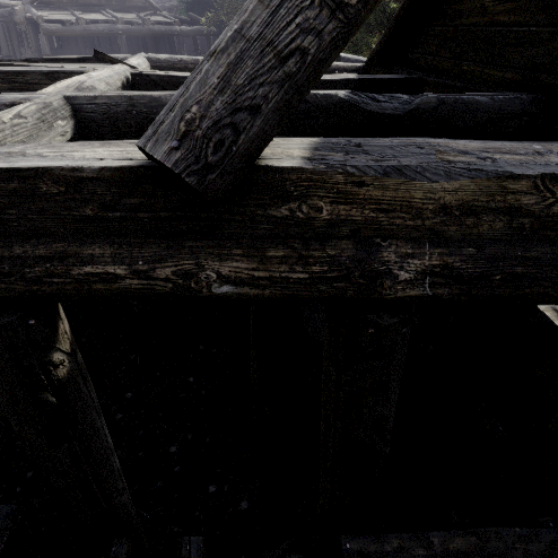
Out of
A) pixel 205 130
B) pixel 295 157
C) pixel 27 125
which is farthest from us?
pixel 27 125

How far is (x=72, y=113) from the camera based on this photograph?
2.85 metres

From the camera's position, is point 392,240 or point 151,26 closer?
point 392,240

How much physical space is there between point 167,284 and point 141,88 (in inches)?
165

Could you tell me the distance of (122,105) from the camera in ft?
9.52

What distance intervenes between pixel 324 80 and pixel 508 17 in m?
2.10

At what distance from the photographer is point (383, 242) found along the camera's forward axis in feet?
6.35

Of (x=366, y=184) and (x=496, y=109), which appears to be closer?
(x=366, y=184)

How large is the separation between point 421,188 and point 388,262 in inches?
15.9

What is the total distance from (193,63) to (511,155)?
6258 mm

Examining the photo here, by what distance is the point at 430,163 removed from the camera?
71.6 inches

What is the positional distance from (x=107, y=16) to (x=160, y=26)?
11.0ft

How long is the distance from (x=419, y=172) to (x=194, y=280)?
1.24 m

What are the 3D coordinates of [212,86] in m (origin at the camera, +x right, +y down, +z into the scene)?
(-0.26, -0.75, 1.36)

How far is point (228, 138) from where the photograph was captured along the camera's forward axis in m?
1.41

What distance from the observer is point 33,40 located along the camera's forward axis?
19523 mm

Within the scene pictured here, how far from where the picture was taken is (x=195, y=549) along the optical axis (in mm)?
3111

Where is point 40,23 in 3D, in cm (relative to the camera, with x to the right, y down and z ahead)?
(-1308, -1400, 1807)

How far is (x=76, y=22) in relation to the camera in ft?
62.6

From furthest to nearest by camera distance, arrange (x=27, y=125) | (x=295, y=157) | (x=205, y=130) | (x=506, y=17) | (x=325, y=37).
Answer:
(x=506, y=17) → (x=27, y=125) → (x=295, y=157) → (x=325, y=37) → (x=205, y=130)

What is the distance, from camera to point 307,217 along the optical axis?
5.97ft

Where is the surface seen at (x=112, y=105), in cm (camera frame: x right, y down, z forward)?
(-142, -148, 290)

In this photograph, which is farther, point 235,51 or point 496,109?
point 496,109
